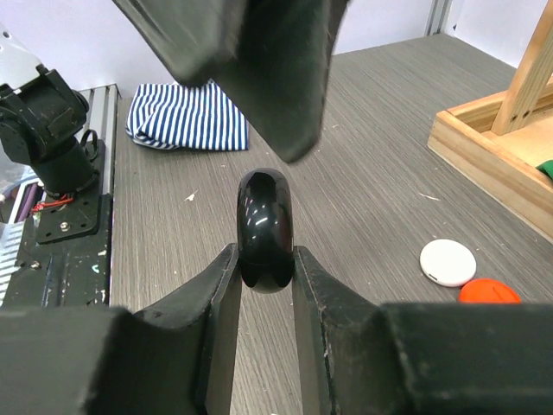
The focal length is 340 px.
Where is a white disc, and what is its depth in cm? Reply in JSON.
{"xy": [448, 263], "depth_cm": 32.1}
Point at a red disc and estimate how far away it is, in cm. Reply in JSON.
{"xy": [485, 290], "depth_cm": 29.3}
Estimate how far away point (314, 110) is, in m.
0.103
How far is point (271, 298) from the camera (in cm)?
32.5
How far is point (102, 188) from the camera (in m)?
0.452
